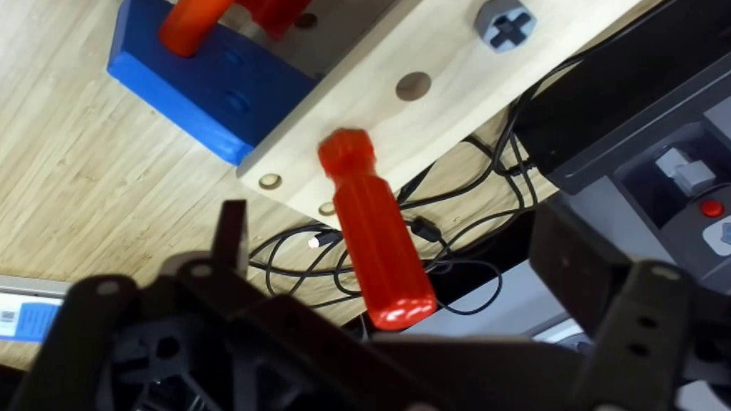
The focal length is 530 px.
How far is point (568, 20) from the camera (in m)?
0.20
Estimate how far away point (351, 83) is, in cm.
21.1
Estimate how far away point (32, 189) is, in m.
0.39
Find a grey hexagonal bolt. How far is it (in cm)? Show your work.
Location: (507, 21)
Edge pixels: (483, 4), (523, 42)
Apparent size = √((523 − 483)² + (42 − 4)²) = 55 px
Real size ≈ 2.1 cm
Distance from the camera = focal length × real size ÷ apparent size = 530 × 2.1 ÷ 55 = 20.2 cm
